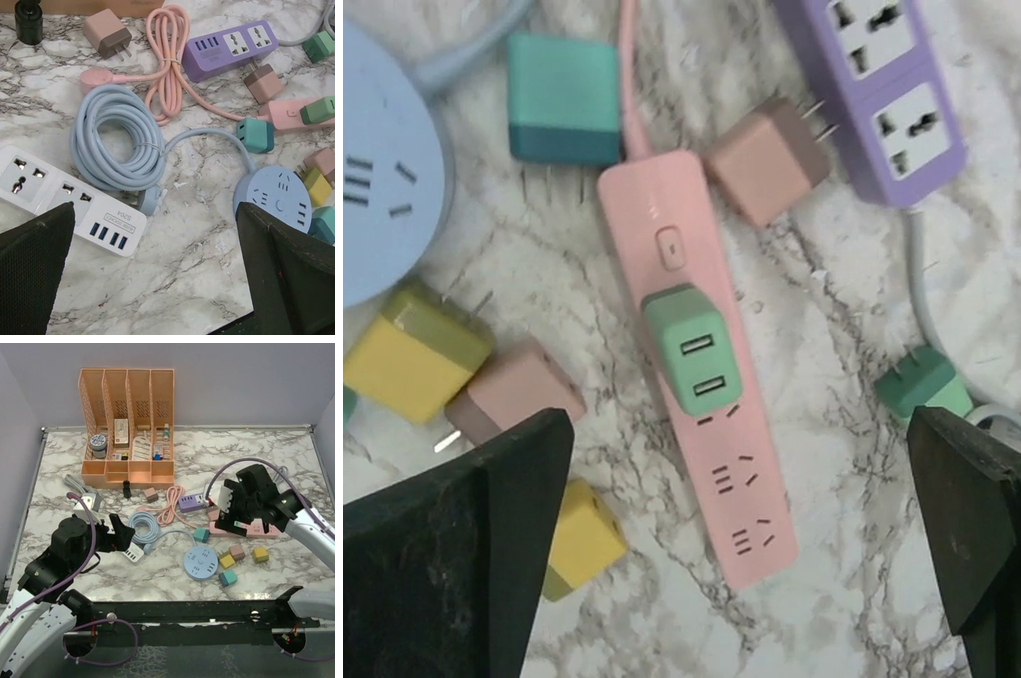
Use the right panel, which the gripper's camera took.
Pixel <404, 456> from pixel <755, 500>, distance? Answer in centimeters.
Best guess: 17 centimeters.

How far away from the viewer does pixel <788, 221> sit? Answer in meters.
The depth is 0.30 meters.

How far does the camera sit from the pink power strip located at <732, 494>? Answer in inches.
Its depth is about 12 inches.

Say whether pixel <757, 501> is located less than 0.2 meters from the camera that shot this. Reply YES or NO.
NO.

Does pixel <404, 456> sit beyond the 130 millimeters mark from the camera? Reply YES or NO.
YES.

